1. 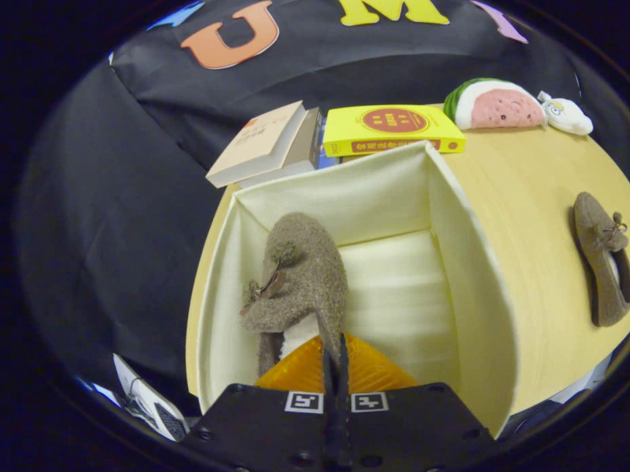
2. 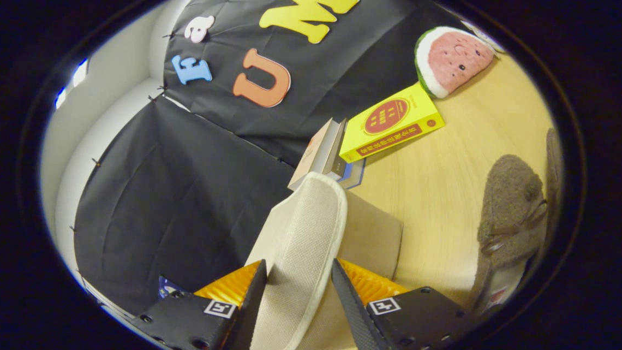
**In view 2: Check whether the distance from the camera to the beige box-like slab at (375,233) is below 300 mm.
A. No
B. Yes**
B. Yes

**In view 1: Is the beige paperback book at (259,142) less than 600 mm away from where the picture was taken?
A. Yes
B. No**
A. Yes

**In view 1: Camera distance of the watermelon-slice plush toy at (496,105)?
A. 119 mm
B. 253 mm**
B. 253 mm

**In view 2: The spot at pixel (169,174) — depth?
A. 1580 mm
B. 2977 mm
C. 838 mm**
C. 838 mm

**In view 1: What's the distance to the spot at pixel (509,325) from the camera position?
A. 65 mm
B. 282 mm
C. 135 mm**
A. 65 mm

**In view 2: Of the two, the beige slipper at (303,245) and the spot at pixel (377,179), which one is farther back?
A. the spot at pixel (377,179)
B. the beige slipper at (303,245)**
A. the spot at pixel (377,179)

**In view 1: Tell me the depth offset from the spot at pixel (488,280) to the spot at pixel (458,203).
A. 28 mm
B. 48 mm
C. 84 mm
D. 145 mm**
A. 28 mm

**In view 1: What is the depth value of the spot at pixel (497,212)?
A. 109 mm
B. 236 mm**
B. 236 mm

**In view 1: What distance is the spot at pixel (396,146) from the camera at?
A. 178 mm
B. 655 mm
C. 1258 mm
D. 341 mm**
D. 341 mm

